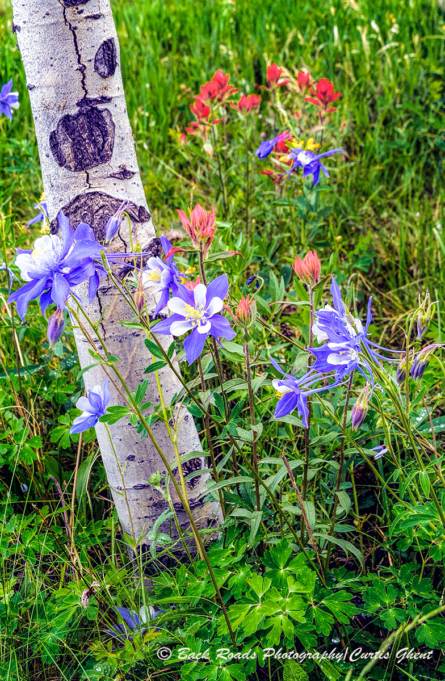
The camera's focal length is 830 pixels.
length the black bark knot at 97,211 please
A) 80mm
B) 18mm
C) 38mm
D) 8mm
-> A
how wide would u say the blue columbine flower at 58,267 is
A) 28mm
B) 71mm
C) 44mm
D) 17mm
-> B
Give your best guess for how wide the flower stem at 339,472 is. Give it in mm.
-> 3mm.
Would you mind estimating how wide the drooping blue flower at 345,340 is?
A) 32mm
B) 131mm
C) 65mm
-> C
Which of the flower stem at 339,472 and the drooping blue flower at 345,340 is at the greater distance from the camera?
A) the flower stem
B) the drooping blue flower
-> A
How far into the scene is the black bark knot at 97,211, counting from the camera?
A) 369mm
B) 706mm
-> B
